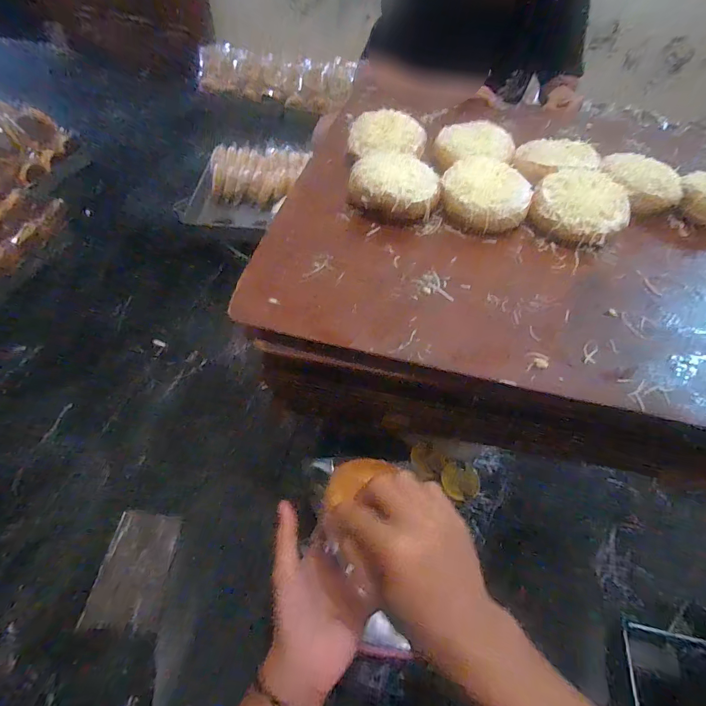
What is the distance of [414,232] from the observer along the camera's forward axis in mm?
407

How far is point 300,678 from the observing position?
0.276m

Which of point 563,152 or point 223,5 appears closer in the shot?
point 563,152

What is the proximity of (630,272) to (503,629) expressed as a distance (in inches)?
14.03

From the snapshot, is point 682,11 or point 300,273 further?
point 682,11

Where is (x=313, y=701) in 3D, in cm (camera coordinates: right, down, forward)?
(-2.8, 25.4, 27.3)

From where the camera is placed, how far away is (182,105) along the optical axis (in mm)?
1708

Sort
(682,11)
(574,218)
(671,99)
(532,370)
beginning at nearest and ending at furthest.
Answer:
(532,370) < (574,218) < (682,11) < (671,99)

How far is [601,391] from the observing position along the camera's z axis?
0.297 m

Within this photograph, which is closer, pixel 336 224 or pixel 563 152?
pixel 336 224

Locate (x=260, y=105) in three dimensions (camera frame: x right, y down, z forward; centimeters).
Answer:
(-43.0, -114.5, 173.7)

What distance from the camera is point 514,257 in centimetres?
39.0

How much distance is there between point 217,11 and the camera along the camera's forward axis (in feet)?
5.731

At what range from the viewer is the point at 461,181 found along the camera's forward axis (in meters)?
0.406

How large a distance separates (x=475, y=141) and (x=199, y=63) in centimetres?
181.7

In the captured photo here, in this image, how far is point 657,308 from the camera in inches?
14.08

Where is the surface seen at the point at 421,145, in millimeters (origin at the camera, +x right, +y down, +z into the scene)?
(85, -257, 464)

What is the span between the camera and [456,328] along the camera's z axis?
33.1 cm

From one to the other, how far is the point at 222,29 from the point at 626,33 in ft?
5.835

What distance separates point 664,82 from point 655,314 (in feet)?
6.624

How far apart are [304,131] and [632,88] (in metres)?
1.479

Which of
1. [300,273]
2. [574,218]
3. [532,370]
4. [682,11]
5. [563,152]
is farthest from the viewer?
[682,11]

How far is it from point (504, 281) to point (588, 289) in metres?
0.086
